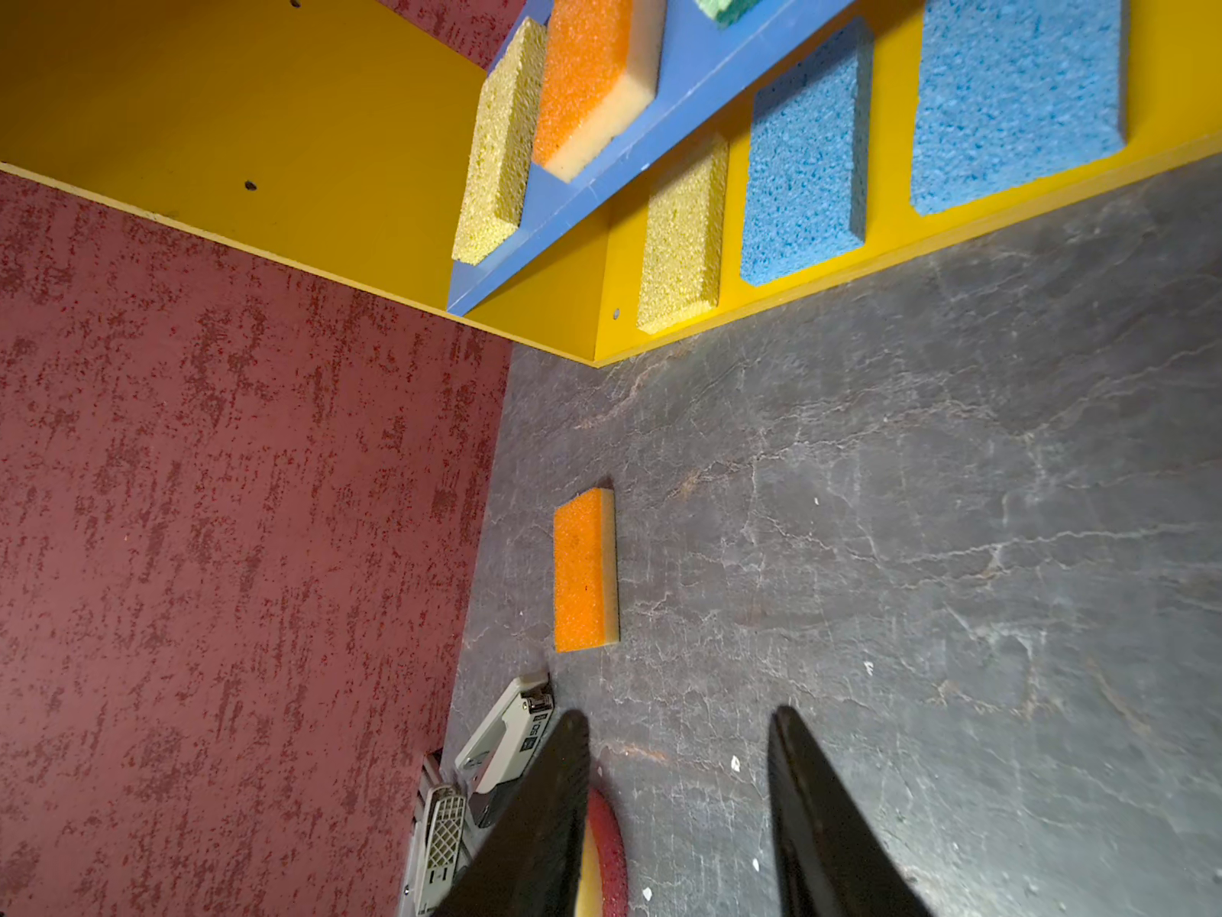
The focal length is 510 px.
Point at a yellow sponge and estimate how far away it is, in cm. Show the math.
Pixel: (686, 205)
Endpoints: (676, 323), (690, 160)
Apparent size = √((690 - 676)² + (323 - 160)²) = 164 px
True size ≈ 11.5 cm
Distance from the camera = focal length × true size / apparent size = 510 × 11.5 / 164 = 35.8 cm
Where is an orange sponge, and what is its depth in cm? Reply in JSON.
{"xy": [584, 590], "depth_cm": 41.2}
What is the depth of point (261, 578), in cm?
57.4
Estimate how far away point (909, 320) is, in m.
0.257
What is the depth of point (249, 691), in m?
0.568
